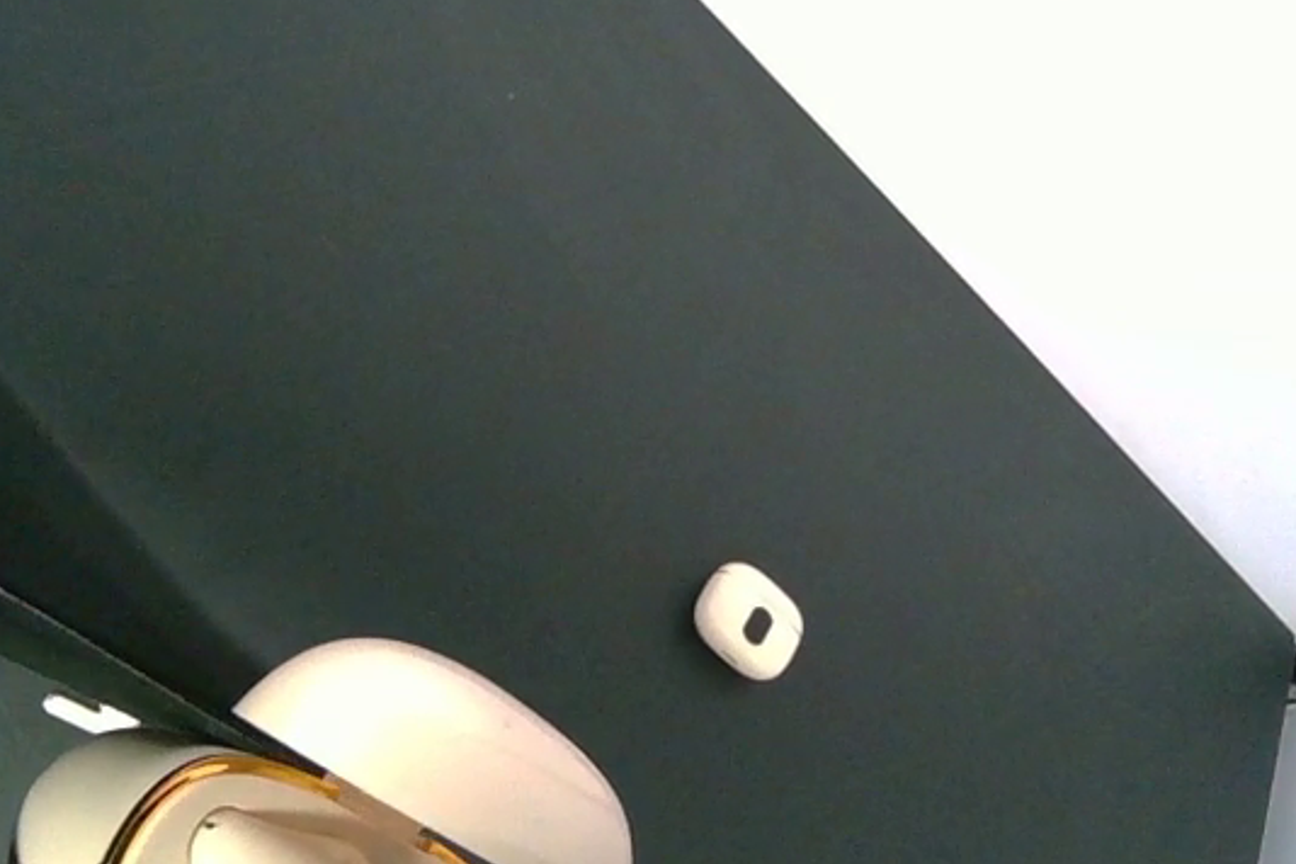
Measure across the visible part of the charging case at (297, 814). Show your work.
Actual span ≈ 5.8 cm
Edges: (20, 814), (622, 814)
Span in pixels = 622 − 20 = 602 px
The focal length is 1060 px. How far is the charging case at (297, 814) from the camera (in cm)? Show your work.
Distance from the camera = focal length × actual span / span in pixels = 1060 × 5.8 / 602 = 10.2 cm
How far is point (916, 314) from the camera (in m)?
0.675
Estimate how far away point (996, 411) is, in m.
0.678
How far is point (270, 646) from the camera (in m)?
0.407
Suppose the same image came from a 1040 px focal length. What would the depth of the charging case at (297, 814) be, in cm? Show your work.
Distance from the camera = focal length × actual span / span in pixels = 1040 × 5.8 / 602 = 10.0 cm
